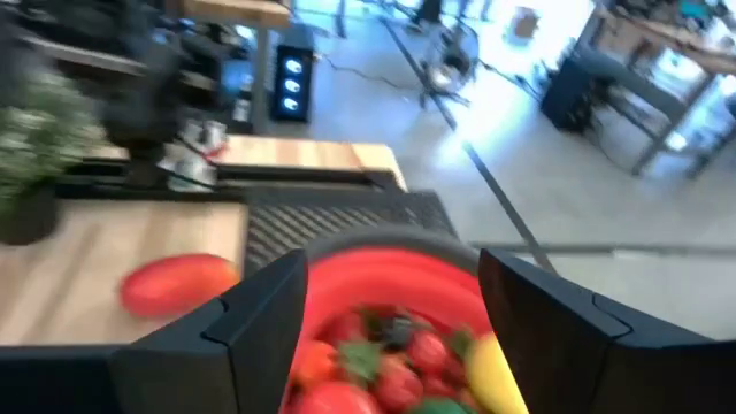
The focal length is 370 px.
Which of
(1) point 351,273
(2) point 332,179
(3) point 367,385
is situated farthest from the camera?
(2) point 332,179

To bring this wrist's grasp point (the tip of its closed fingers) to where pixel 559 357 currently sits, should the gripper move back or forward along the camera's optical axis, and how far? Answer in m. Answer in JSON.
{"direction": "back", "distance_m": 0.038}

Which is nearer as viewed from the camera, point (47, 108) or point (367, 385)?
point (367, 385)

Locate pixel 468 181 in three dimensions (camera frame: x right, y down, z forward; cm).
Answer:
(61.4, -14.6, 222.8)

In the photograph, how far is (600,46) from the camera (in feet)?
9.953

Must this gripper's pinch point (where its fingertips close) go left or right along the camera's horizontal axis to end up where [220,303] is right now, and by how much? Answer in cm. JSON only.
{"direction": "left", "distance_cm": 3.8}

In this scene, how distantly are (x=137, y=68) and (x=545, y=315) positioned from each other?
327mm

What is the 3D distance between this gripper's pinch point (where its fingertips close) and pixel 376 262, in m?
0.157

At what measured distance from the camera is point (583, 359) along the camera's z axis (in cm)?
6.5

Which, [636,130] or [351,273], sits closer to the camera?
[351,273]

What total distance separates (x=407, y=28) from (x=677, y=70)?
2.588 m

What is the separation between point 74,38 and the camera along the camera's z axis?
0.271 meters

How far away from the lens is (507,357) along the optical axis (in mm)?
91

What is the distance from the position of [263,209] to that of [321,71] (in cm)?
285.5

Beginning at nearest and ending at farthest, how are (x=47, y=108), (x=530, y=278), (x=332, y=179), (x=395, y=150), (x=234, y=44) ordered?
1. (x=530, y=278)
2. (x=47, y=108)
3. (x=332, y=179)
4. (x=395, y=150)
5. (x=234, y=44)

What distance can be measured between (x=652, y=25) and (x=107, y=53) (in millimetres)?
3386

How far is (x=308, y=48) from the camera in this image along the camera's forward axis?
2.024m

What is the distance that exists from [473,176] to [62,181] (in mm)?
2072

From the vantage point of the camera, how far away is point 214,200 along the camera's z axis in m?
0.545

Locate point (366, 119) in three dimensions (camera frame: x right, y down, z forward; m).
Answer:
(0.005, -0.589, 2.547)

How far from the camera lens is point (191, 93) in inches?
11.95

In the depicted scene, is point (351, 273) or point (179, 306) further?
point (179, 306)

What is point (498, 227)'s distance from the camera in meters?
1.951

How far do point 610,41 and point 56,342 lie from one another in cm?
377.0

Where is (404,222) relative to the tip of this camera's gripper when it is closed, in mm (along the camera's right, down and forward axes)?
(30, -1, 281)

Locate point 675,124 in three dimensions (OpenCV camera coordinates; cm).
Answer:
(204.8, -53.3, 244.1)

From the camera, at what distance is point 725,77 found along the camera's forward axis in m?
2.285
